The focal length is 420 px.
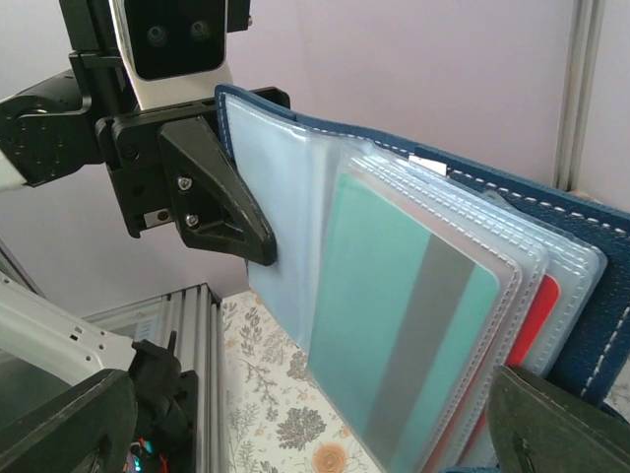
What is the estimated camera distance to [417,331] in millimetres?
111

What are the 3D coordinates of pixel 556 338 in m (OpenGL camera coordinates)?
(0.047, -0.020, -0.082)

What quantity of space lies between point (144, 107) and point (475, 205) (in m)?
0.171

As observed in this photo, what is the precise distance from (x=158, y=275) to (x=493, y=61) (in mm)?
684

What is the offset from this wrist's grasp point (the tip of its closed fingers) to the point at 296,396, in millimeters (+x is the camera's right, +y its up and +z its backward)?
(-25, -183, -477)

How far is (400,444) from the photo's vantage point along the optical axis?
0.129 m

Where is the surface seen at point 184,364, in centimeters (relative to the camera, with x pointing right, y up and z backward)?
(-20.4, -19.9, -65.3)

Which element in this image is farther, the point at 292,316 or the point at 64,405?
the point at 292,316

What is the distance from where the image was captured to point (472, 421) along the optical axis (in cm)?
10.5

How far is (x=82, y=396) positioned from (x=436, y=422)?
0.086 metres

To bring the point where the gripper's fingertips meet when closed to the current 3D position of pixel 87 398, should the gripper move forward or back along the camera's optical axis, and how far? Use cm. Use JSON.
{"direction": "back", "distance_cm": 1.8}

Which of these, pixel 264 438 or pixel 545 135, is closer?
pixel 264 438

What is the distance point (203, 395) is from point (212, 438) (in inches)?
2.67

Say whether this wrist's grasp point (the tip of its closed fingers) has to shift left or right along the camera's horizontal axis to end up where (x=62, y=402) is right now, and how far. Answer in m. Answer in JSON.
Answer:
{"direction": "left", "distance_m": 0.045}

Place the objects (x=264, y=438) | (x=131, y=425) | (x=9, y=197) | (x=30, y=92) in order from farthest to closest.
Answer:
(x=9, y=197)
(x=264, y=438)
(x=30, y=92)
(x=131, y=425)

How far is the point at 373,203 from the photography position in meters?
0.112

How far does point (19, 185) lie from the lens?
11.78 inches

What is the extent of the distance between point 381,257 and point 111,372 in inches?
2.80

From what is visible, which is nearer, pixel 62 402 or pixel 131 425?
pixel 62 402

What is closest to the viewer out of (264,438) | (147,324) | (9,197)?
(264,438)

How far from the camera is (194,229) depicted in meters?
0.211

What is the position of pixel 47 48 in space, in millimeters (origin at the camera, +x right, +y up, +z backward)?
(-354, 248, -548)

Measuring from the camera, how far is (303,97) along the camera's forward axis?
2.141ft

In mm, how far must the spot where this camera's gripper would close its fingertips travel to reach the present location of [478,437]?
46

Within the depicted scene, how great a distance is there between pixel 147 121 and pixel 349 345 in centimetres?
13.5

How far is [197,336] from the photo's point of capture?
697 millimetres

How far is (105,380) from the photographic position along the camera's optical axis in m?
0.085
